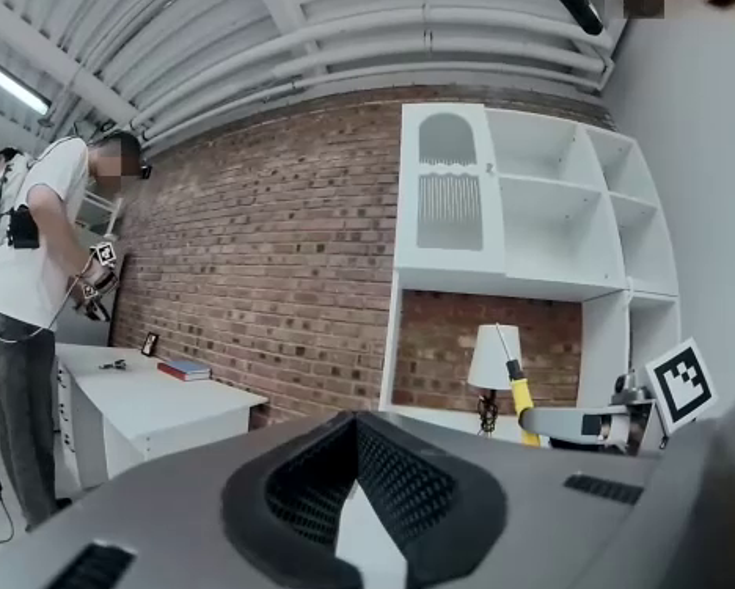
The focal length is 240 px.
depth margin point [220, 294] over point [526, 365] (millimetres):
316
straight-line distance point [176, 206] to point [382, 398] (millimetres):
1842
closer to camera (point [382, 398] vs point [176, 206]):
point [382, 398]
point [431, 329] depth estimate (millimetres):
899
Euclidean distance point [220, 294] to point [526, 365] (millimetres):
1444
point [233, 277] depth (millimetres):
1122
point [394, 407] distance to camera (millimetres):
794
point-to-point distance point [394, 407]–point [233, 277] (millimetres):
992
